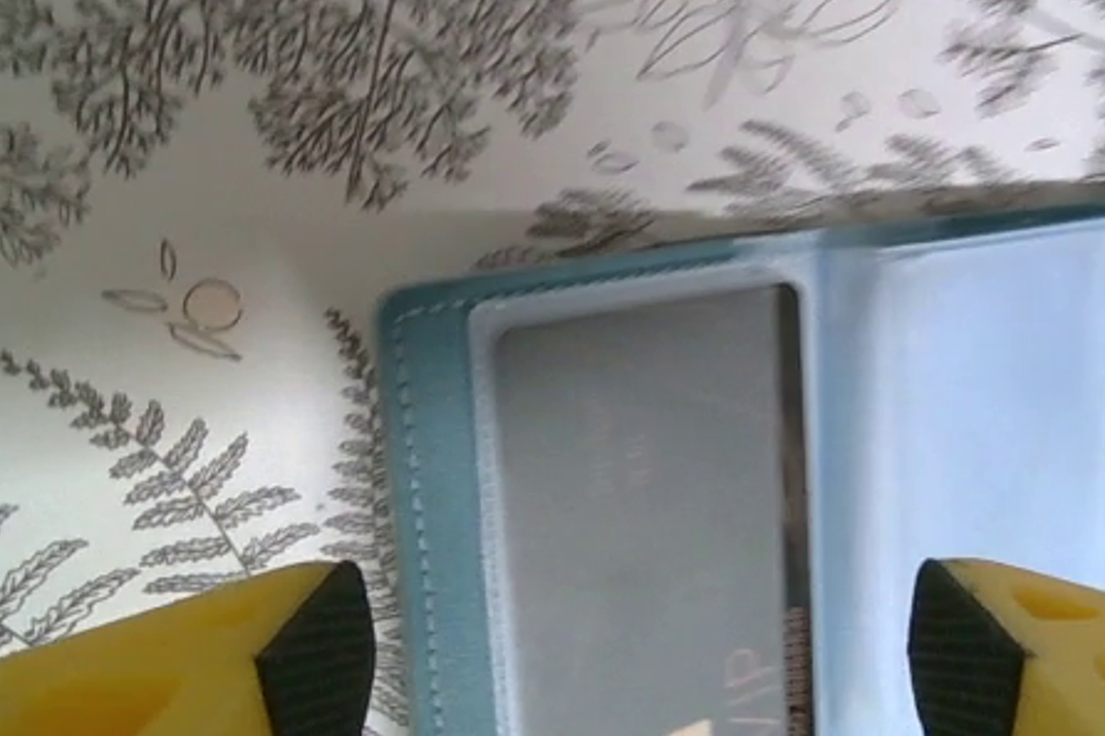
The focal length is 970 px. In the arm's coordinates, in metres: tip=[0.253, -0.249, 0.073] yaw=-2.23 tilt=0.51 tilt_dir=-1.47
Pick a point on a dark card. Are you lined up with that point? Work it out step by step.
Dark card: at (650, 422)
Going straight down, the gripper lands at: (518, 469)
Offset right in the picture ≈ 0.020 m
Offset up in the picture ≈ 0.003 m
Picture right, in the arm's axes = (cos(yaw), sin(yaw)) = (cos(-2.23), sin(-2.23)) = (-0.612, -0.790)
Picture up, in the arm's axes = (-sin(yaw), cos(yaw)) = (0.790, -0.612)
Move = offset right × picture right + offset up × picture up = 0.020 × (-0.612, -0.790) + 0.003 × (0.790, -0.612) = (-0.010, -0.018) m
New position = tip + move = (0.253, -0.249) + (-0.010, -0.018) = (0.243, -0.267) m
Length of the move = √((-0.010)² + (-0.018)²) = 0.021 m
Lined up (within 0.02 m)? 0.021 ≥ 0.02, so no
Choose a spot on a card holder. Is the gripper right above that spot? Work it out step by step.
Card holder: at (682, 462)
Going straight down, the gripper lands at: (518, 469)
Offset right in the picture ≈ 0.026 m
Offset up in the picture ≈ -0.004 m
Picture right, in the arm's axes = (cos(yaw), sin(yaw)) = (cos(-2.23), sin(-2.23)) = (-0.612, -0.790)
Picture up, in the arm's axes = (-sin(yaw), cos(yaw)) = (0.790, -0.612)
Move = offset right × picture right + offset up × picture up = 0.026 × (-0.612, -0.790) + (-0.004) × (0.790, -0.612) = (-0.019, -0.018) m
New position = tip + move = (0.253, -0.249) + (-0.019, -0.018) = (0.234, -0.267) m
Length of the move = √((-0.019)² + (-0.018)²) = 0.026 m
Lined up (within 0.02 m)? 0.026 ≥ 0.02, so no
